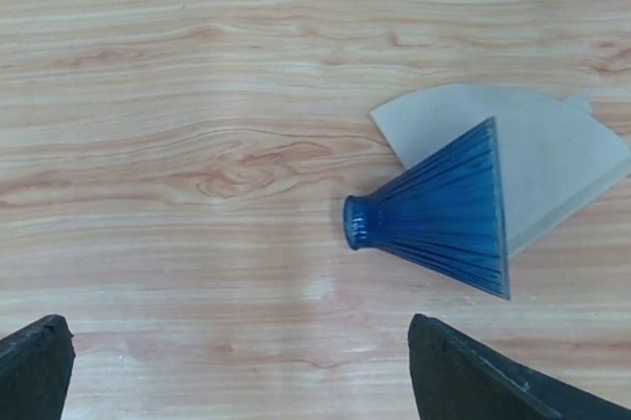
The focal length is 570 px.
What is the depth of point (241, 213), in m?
0.344
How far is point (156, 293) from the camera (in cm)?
34.5
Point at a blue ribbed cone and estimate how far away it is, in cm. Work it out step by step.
Pixel: (427, 219)
Edge pixels: (345, 220), (502, 208)
Apparent size = √((502 − 345)² + (220 − 208)²) = 157 px
Physical size ≈ 8.2 cm
Distance = focal length × physical size / apparent size = 570 × 8.2 / 157 = 29.8 cm
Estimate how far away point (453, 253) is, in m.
0.280
